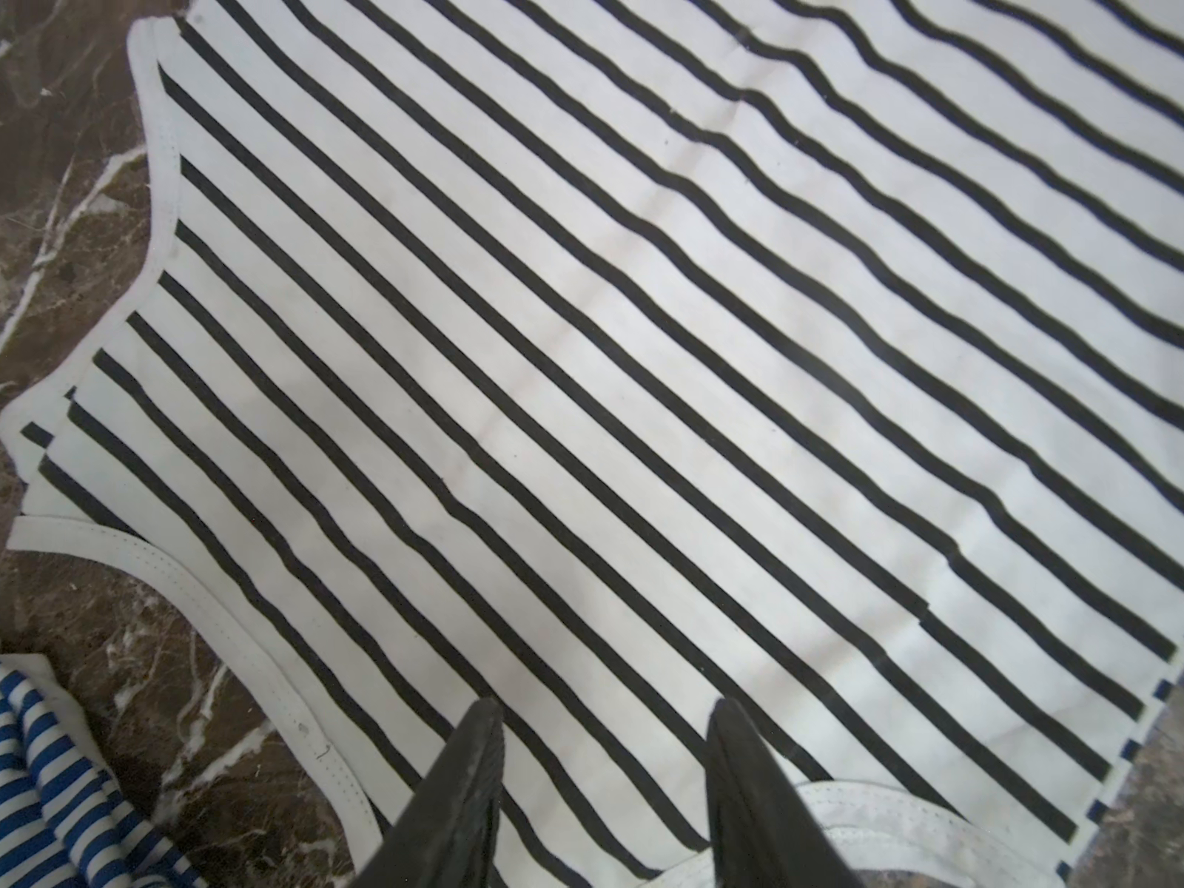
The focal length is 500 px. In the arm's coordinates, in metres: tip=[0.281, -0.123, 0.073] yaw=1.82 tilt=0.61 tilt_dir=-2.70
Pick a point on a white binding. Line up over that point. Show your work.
White binding: at (900, 827)
Where the gripper would land: (633, 637)
Error right in the image ≈ 0.078 m
Error up in the image ≈ -0.049 m
Image right, in the arm's axes = (cos(yaw), sin(yaw)) = (cos(1.82), sin(1.82)) = (-0.247, 0.969)
Image up, in the arm's axes = (-sin(yaw), cos(yaw)) = (-0.969, -0.247)
Move = error right × image right + error up × image up = 0.078 × (-0.247, 0.969) + (-0.049) × (-0.969, -0.247) = (0.028, 0.088) m
New position = tip + move = (0.281, -0.123) + (0.028, 0.088) = (0.309, -0.035) m
Length of the move = √(0.028² + 0.088²) = 0.092 m
Lined up to begin with (within 0.02 m)? 0.092 ≥ 0.02, so no
